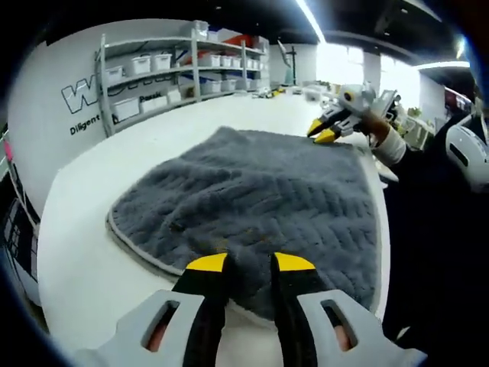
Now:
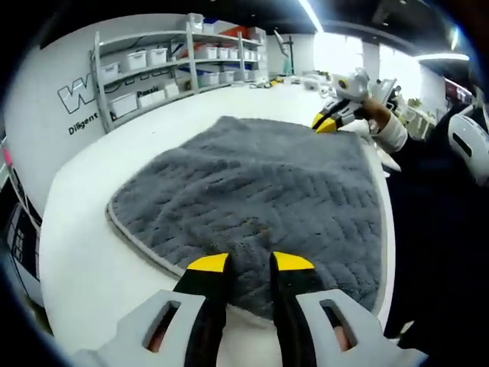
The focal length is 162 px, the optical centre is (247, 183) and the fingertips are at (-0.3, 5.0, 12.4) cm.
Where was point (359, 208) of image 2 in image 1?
[355, 218]
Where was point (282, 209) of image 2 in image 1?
[281, 218]
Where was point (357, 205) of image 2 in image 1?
[353, 215]
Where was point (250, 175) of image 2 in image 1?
[250, 184]
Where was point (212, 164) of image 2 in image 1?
[212, 174]
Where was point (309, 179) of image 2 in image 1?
[308, 189]
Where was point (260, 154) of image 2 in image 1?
[259, 166]
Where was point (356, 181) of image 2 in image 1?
[353, 192]
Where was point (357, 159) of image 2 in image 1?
[354, 171]
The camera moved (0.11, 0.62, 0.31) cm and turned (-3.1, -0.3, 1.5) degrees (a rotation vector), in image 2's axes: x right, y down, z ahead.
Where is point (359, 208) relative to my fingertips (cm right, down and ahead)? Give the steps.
Match in image 1: (355, 218)
Lens distortion: too large to triangulate
Estimated depth ≈ 14.0 cm
Right of the camera ≈ 11.8 cm
Down from the camera ≈ 2.7 cm
From the fingertips = (right, down, depth) - fingertips = (11.8, 2.7, 14.0) - (-0.3, 5.0, 12.4) = (12.1, -2.3, 1.6) cm
Between the fingers? no
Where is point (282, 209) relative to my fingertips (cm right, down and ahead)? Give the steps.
Match in image 1: (281, 218)
Lens distortion: small
Without the rotation = (281, 218) rotated by (3.1, 0.3, -1.5) degrees = (282, 208)
Parallax in y = 208 - 209 = -1 px, too small to triangulate
Estimated depth ≈ 15.3 cm
Right of the camera = (x - centre x) · depth / focal length = (282 - 247) · 15.3 / 162 = 3.3 cm
Down from the camera = (y - centre y) · depth / focal length = (209 - 183) · 15.3 / 162 = 2.5 cm
From the fingertips = (right, down, depth) - fingertips = (3.3, 2.5, 15.3) - (-0.3, 5.0, 12.4) = (3.6, -2.5, 2.9) cm
Between the fingers? no
